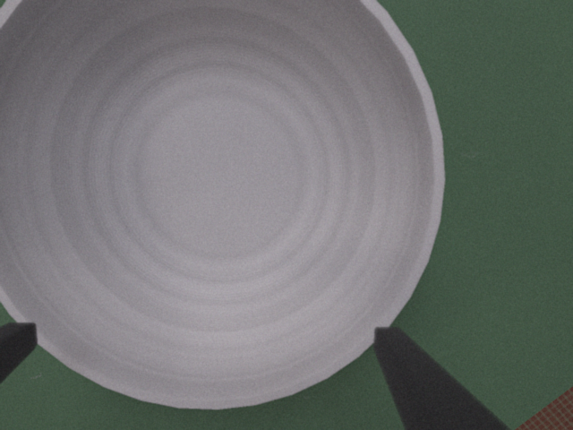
How far does the bowl at column 212, row 189 lie from the point of view of this shot? Answer: Approx. 166 millimeters.
Tell me the distance from the viewpoint to pixel column 131, row 237. Answer: Approx. 167 millimeters.
What is the true 3D distance from pixel column 81, row 371 to the bowl at column 212, row 189? Answer: Approx. 78 millimeters.
I'd like the distance from the camera to pixel column 100, row 185. Answer: Approx. 162 millimeters.
how far away is pixel column 397, row 114 from the camera in this shot Answer: Approx. 135 millimeters.
Which is at a greater distance from the camera, pixel column 81, row 371 or pixel column 478, row 176? Answer: Pixel column 478, row 176.
Estimate the real-world distance between pixel column 218, row 54 and pixel column 131, row 237. Answer: Approx. 79 millimeters.
